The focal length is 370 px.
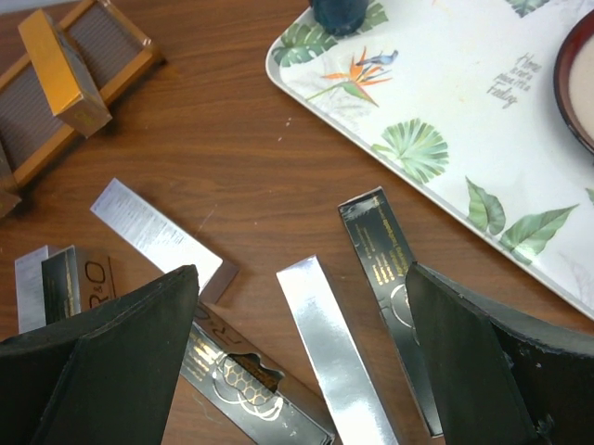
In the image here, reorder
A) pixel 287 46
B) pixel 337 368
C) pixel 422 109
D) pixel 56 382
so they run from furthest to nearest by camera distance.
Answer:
pixel 287 46 > pixel 422 109 > pixel 337 368 > pixel 56 382

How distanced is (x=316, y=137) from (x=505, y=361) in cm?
33.7

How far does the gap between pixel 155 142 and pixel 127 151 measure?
0.039 meters

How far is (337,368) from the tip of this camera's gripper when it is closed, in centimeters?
15.5

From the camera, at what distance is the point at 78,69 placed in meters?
0.427

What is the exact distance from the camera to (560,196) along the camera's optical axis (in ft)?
1.007

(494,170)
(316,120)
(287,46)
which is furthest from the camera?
(287,46)

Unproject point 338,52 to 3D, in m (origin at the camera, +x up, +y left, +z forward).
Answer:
(0.198, -0.038, 0.407)

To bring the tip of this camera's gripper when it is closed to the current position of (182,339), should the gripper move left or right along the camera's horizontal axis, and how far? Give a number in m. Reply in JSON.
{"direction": "left", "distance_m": 0.043}

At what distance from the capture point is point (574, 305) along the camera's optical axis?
274mm

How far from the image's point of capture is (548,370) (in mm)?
63

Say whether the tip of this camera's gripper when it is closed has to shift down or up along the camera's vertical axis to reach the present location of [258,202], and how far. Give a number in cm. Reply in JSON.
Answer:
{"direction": "up", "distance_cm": 4.5}

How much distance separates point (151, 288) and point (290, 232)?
9.96 inches

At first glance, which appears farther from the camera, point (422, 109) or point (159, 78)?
point (159, 78)

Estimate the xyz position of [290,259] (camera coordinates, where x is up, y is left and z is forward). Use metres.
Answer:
(-0.030, 0.014, 0.356)

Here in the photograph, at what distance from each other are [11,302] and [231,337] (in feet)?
0.975

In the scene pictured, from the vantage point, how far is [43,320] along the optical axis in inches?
14.17

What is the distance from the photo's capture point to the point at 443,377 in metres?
0.112

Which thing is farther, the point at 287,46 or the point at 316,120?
the point at 287,46

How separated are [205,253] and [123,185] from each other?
0.428ft

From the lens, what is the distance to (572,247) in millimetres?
294

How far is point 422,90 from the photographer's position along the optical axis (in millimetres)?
367

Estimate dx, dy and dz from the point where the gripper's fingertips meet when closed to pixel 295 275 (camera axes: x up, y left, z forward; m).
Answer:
(-0.022, 0.006, 0.154)

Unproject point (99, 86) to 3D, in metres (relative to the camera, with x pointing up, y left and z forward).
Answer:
(0.183, 0.264, 0.465)

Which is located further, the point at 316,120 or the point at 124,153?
the point at 124,153

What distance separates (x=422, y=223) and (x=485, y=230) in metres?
0.053

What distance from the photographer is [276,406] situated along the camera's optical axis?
273 mm
